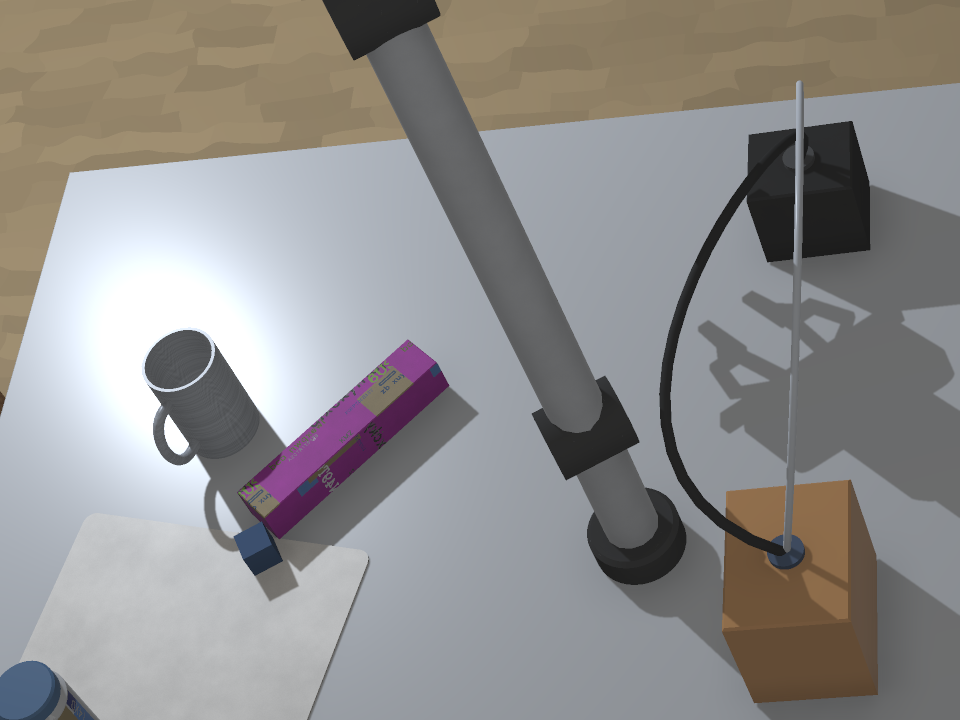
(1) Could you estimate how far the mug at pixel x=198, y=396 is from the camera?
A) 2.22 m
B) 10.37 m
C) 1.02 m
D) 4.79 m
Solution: A
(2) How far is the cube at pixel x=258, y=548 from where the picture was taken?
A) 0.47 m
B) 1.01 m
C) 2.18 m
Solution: C
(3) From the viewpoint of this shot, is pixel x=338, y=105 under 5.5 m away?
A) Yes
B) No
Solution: A
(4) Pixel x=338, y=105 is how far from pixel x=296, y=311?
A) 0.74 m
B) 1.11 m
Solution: B
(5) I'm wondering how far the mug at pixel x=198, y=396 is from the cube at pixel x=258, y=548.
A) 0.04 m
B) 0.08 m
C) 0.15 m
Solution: C
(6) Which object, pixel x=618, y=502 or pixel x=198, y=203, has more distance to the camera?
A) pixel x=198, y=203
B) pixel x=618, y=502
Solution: A
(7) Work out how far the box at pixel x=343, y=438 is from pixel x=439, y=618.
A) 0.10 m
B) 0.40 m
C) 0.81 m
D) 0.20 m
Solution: D
